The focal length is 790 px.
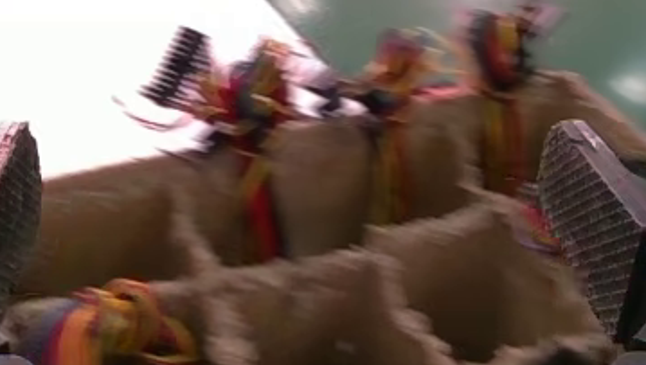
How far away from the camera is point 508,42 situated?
0.486 metres

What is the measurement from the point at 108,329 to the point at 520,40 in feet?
0.993

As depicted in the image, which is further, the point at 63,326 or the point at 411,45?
the point at 411,45

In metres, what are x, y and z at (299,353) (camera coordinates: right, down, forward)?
(-0.014, 0.092, 0.441)

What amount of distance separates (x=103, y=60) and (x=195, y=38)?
50.4cm

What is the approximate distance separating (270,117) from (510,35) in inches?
6.67

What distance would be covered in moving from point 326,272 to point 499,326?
126 millimetres

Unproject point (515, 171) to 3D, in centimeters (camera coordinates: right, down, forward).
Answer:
(12.6, -0.8, 54.0)

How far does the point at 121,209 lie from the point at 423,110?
0.192m

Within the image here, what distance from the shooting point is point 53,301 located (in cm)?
34.5

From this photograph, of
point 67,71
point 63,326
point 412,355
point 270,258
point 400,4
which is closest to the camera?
point 63,326

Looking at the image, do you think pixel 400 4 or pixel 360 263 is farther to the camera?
pixel 400 4

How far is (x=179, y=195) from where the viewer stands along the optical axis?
1.389ft

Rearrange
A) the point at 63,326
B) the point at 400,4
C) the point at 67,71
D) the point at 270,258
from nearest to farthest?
the point at 63,326 < the point at 270,258 < the point at 67,71 < the point at 400,4

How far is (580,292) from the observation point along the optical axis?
16.68 inches

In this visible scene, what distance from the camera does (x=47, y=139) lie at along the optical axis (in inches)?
31.26

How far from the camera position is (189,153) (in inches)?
16.77

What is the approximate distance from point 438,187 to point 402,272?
0.083 metres

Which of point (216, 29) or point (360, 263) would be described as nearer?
point (360, 263)

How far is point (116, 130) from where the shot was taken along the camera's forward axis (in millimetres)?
821

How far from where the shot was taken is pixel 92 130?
815 mm

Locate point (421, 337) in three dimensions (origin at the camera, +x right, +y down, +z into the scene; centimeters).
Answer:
(4.6, 7.3, 39.3)

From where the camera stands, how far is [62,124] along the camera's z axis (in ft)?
2.670
